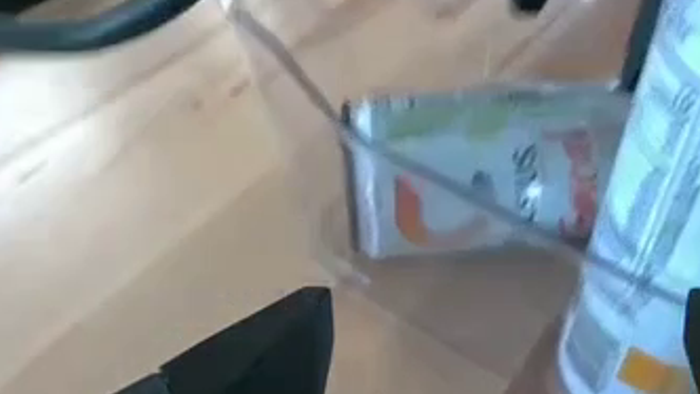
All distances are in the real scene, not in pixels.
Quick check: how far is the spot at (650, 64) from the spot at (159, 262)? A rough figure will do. Roughly 7 inches.
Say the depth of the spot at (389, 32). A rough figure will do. Roughly 14 inches.
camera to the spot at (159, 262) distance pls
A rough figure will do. Roughly 10 inches.
